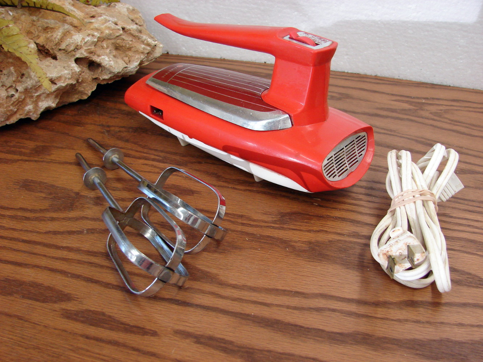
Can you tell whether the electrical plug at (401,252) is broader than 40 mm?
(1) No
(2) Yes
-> 1
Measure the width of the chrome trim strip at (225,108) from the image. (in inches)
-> 0.5 in.
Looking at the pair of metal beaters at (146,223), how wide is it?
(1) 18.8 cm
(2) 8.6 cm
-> 2
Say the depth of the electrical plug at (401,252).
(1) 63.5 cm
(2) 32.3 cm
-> 2
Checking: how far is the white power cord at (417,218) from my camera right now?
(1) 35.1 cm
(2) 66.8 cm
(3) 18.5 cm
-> 1
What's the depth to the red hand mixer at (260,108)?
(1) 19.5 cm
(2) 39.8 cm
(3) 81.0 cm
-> 2
